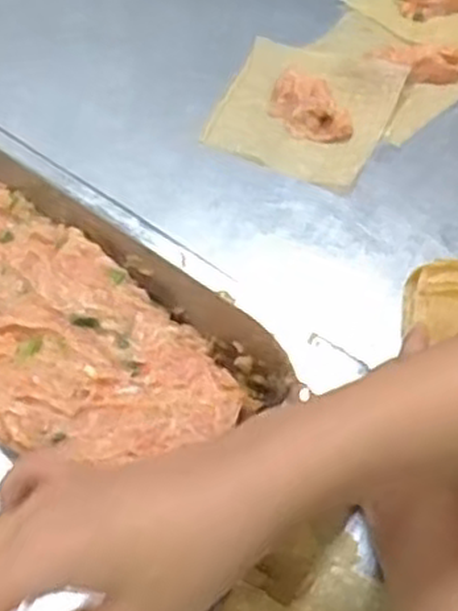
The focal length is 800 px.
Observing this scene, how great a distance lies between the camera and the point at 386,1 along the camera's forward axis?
0.621 metres

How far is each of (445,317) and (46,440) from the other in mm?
228

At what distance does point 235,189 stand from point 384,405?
274 millimetres

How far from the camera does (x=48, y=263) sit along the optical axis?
45.0 cm

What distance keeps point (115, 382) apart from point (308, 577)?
13.5cm

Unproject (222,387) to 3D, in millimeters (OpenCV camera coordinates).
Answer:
(-4, 42, 418)

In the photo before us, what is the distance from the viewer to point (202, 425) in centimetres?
40.0

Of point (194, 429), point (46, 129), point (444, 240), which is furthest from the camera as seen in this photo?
point (46, 129)

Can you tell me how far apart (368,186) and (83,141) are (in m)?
0.202

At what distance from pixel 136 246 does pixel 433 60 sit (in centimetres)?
27.8

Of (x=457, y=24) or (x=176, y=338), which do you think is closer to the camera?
(x=176, y=338)

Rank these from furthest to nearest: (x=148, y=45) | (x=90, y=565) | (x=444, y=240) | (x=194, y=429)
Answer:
(x=148, y=45) > (x=444, y=240) > (x=194, y=429) > (x=90, y=565)

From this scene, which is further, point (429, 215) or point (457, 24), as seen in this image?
point (457, 24)

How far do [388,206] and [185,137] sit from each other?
0.493 feet

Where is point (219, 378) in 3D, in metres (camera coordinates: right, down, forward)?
(-0.005, 0.038, 0.423)

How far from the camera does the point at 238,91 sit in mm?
576

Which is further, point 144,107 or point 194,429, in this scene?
point 144,107

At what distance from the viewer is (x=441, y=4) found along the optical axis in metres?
0.609

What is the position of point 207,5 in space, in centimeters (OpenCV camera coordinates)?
(-1.7, -24.5, 64.3)

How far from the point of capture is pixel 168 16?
64.1 cm

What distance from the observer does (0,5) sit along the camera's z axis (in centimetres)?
63.0

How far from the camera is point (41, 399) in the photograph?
0.423 metres

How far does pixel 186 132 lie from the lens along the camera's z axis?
0.564m
